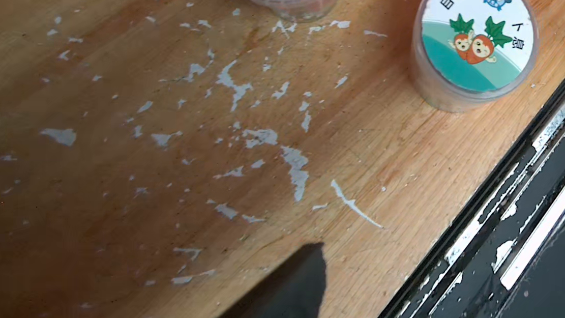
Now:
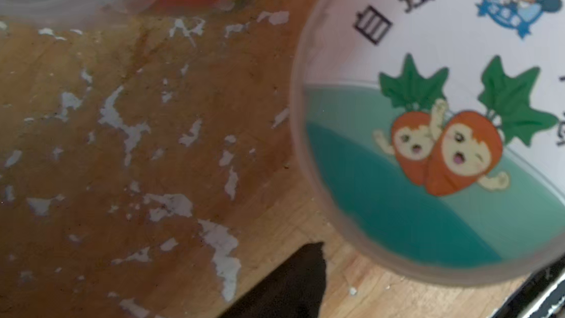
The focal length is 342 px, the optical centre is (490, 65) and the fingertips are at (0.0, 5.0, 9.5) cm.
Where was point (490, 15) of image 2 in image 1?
[487, 2]
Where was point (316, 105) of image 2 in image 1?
[426, 29]
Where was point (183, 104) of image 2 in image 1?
[278, 72]
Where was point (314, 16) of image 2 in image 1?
out of view
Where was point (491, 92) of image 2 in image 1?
[489, 28]
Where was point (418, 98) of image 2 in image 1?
[463, 29]
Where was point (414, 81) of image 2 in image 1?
[461, 22]
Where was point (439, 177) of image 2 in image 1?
[472, 57]
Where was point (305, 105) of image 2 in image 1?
[422, 28]
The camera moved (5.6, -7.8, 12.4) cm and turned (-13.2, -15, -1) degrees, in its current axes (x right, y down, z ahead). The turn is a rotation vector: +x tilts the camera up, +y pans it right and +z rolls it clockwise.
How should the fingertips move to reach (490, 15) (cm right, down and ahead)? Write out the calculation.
In image 1: (487, 2)
Lens distortion: small
Without the rotation = (487, 2) rotated by (13.2, 15, 1) degrees = (584, -88)
Parallax in y = -88 - 15 = -103 px
Pixels from centre = -88 - 65 = -153 px
Depth = (focal length * move down - pixels from centre * move ahead) / parallax = (342 * (-7.8) - (-153) * 12.4) / (-103) = (-2667.6 - (-1897.2)) / (-103) = -770.4 / (-103) = 7.5 cm
Right of the camera = (x - centre x) * depth / focal length = (490 - 490) * 7.5 / 342 = 0.0 cm
Down from the camera = (y - centre y) * depth / focal length = (15 - 65) * 7.5 / 342 = -1.1 cm
From the fingertips = (right, down, depth) - fingertips = (0.0, -1.1, 7.5) - (0.0, 5.0, 9.5) = (0.0, -6.1, -2.0) cm
Would closing now pinch that exact spot? no
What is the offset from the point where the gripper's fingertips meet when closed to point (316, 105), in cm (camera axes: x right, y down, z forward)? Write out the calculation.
In image 1: (426, 29)
Lens distortion: small
Without the rotation = (426, 29) rotated by (13.2, 15, 1) degrees = (517, -54)
Parallax in x = 517 - 316 = 201 px
Pixels from centre = 517 - 490 = 27 px
Depth = (focal length * move right - pixels from centre * move ahead) / parallax = (342 * 5.6 - 27 * 12.4) / 201 = (1915.2 - 334.8) / 201 = 1580.4 / 201 = 7.9 cm
Right of the camera = (x - centre x) * depth / focal length = (316 - 490) * 7.9 / 342 = -4.0 cm
Down from the camera = (y - centre y) * depth / focal length = (105 - 65) * 7.9 / 342 = 0.9 cm
From the fingertips = (right, down, depth) - fingertips = (-4.0, 0.9, 7.9) - (0.0, 5.0, 9.5) = (-4.0, -4.1, -1.6) cm
Would closing now pinch that exact spot? no
